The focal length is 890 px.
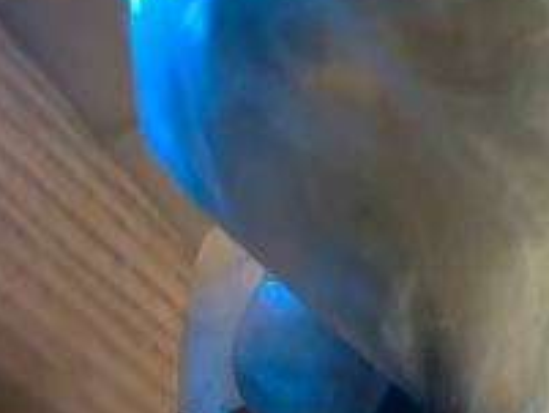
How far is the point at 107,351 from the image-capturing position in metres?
0.252

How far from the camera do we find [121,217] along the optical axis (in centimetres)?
26.9

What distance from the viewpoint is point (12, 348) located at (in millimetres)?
228

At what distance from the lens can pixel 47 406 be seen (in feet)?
0.761

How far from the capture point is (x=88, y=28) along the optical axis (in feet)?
0.856

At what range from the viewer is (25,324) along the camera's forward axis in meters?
0.233

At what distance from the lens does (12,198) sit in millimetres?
238

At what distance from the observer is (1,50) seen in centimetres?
24.6
